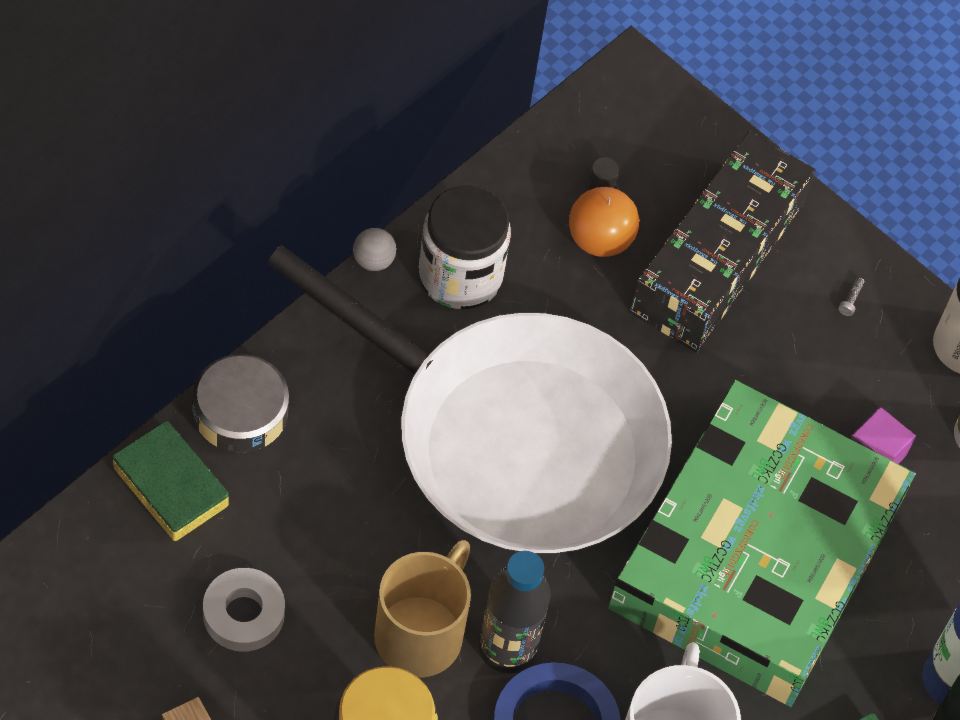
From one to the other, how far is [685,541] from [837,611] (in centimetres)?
14.2

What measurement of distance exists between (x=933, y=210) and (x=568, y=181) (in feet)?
3.317

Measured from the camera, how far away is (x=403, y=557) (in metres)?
2.291

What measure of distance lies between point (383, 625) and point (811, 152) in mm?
1408

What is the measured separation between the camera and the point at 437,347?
2444 millimetres

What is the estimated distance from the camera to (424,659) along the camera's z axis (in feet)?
7.554

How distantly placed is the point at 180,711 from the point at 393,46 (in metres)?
0.688

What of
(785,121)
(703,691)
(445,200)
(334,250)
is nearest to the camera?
(703,691)

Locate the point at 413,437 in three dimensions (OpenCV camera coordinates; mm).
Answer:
(-59, 68, 2414)

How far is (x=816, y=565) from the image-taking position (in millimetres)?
2349

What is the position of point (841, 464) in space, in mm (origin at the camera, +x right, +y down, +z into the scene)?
(317, 92, 2400)

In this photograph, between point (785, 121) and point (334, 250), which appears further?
point (785, 121)

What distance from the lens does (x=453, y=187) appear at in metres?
2.465

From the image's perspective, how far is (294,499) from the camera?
7.903 ft

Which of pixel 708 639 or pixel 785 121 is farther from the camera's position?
pixel 785 121

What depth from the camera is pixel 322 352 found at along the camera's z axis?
8.149 feet

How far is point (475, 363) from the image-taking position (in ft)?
8.125
